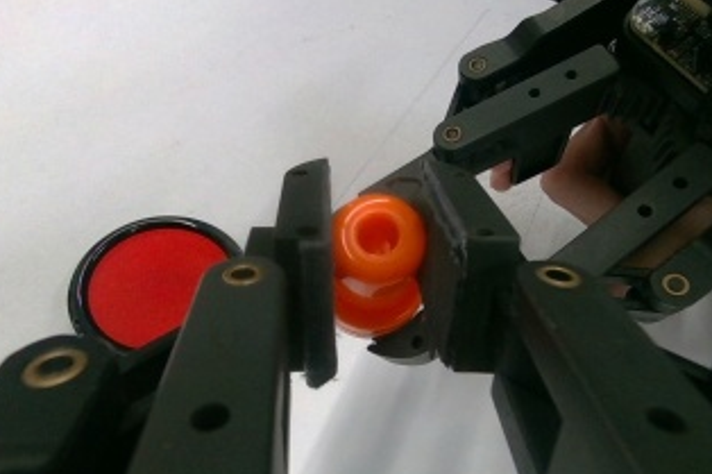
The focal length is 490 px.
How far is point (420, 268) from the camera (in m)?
0.104
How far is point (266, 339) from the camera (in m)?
0.064
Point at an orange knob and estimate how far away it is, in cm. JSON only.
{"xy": [377, 225], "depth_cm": 10.6}
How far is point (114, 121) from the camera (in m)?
0.254
